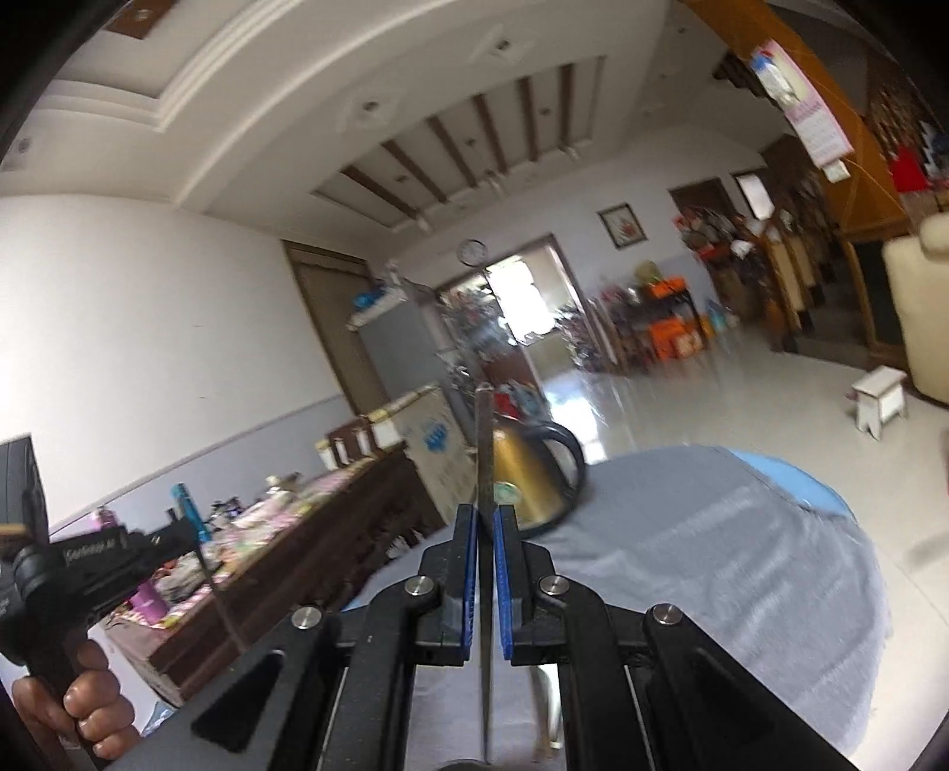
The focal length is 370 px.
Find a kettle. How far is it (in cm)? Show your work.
Pixel: (528, 475)
Endpoints: (540, 421), (540, 532)
Apparent size = 532 − 421 = 111 px
True size ≈ 20.1 cm
Depth = focal length × true size ÷ apparent size = 370 × 20.1 ÷ 111 = 67.0 cm
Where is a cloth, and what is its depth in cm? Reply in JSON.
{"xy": [716, 550], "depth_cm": 37.8}
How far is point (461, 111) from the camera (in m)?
2.131
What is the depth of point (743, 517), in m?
0.397
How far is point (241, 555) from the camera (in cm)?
57.6
